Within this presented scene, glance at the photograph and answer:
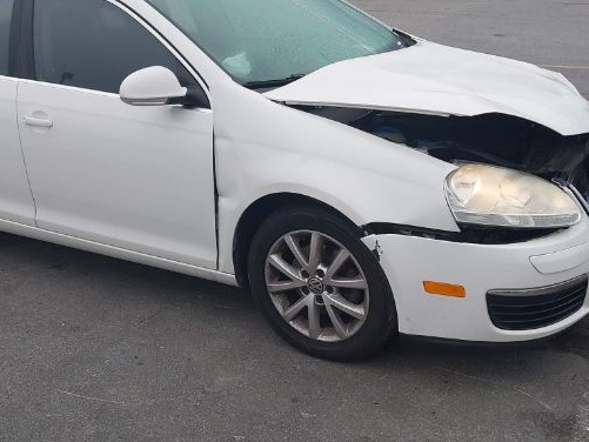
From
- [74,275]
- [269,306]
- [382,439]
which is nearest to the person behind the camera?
[382,439]

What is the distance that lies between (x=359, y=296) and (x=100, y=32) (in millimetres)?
1874

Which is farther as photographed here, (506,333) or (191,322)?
(191,322)

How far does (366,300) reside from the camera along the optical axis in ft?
11.7

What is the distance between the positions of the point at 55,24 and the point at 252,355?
1992 mm

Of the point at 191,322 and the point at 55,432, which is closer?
the point at 55,432

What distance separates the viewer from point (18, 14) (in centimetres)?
450

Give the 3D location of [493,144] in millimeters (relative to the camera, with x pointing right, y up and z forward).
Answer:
(847, 330, 3721)

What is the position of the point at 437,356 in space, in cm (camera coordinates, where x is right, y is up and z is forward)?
(63, -59, 380)

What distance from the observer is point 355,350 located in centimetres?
366

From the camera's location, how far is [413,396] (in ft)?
11.5

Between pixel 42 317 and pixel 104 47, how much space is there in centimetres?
141

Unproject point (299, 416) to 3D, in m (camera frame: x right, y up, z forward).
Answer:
(0.02, -0.77, 3.39)

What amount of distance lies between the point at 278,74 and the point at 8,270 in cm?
210

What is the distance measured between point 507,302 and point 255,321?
52.7 inches

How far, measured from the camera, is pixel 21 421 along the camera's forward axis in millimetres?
3426

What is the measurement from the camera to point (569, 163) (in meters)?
3.76

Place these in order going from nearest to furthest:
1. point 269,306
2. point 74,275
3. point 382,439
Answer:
point 382,439, point 269,306, point 74,275

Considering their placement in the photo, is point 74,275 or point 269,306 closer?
point 269,306

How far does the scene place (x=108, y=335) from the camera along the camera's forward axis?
4122mm

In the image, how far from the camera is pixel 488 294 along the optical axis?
3.32 m

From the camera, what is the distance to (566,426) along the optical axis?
10.7 ft

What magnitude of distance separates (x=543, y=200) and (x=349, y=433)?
1177 mm
